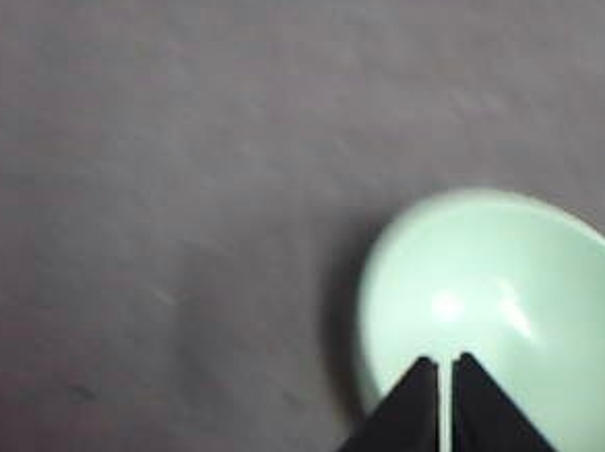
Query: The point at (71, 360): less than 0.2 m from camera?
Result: no
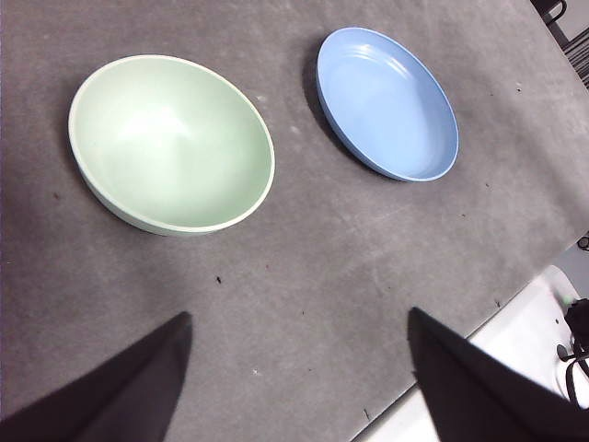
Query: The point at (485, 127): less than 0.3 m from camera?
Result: no
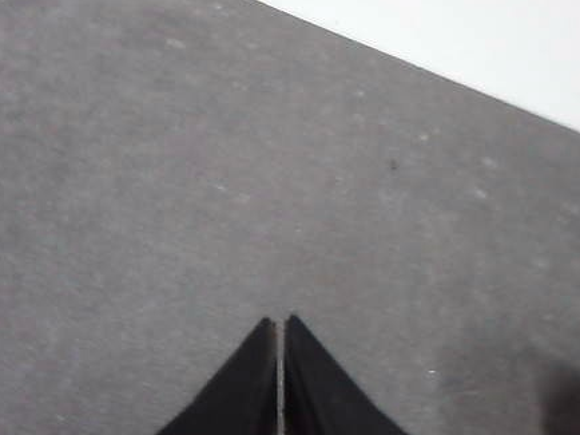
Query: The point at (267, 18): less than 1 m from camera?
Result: yes
